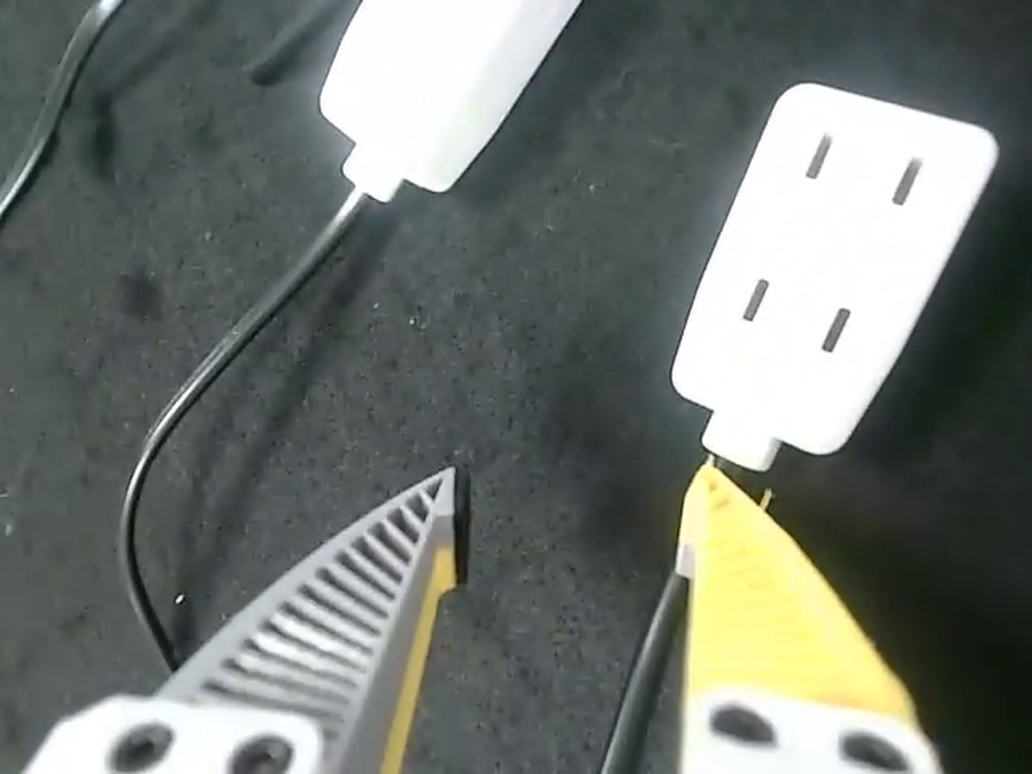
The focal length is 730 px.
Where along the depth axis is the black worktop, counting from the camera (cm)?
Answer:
Estimated at 14.4cm.
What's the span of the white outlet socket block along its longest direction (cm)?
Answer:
Best guess, 5.7cm.
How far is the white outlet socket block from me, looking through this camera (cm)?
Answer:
Close to 10.5cm.
